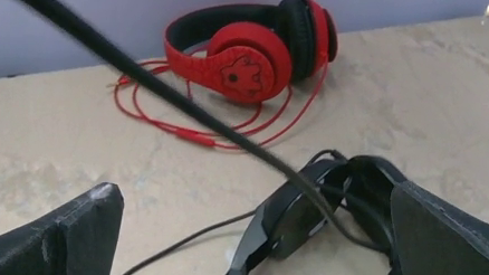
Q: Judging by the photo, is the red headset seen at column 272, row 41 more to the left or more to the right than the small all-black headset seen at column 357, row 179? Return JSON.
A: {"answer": "left"}
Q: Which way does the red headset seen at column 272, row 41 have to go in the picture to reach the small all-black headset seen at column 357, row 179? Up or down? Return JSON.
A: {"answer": "down"}
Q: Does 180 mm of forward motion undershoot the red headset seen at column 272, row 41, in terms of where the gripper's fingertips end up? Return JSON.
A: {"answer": true}
